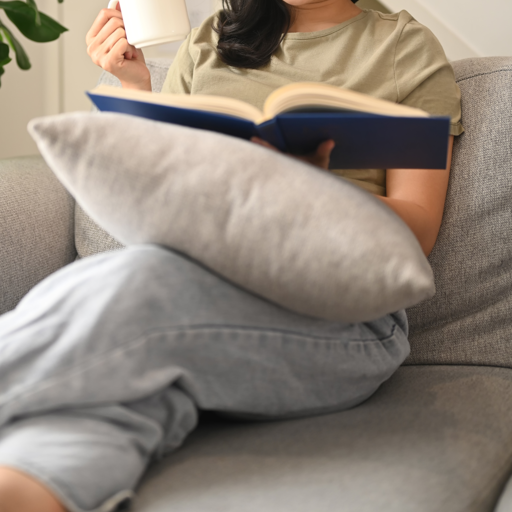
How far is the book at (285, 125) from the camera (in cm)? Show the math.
Edges: (101, 84), (434, 168)
Real size ≈ 38.1 cm
Size in pixels = √((434 - 101)² + (168 - 84)²) = 343 px
Focal length ≈ 1250 px
Depth = focal length · real size / size in pixels = 1250 · 38.1 / 343 = 138.8 cm
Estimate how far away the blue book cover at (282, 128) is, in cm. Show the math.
Edges: (99, 84), (436, 169)
Real size ≈ 38.6 cm
Size in pixels = √((436 - 99)² + (169 - 84)²) = 348 px
Depth = focal length · real size / size in pixels = 1250 · 38.6 / 348 = 138.6 cm
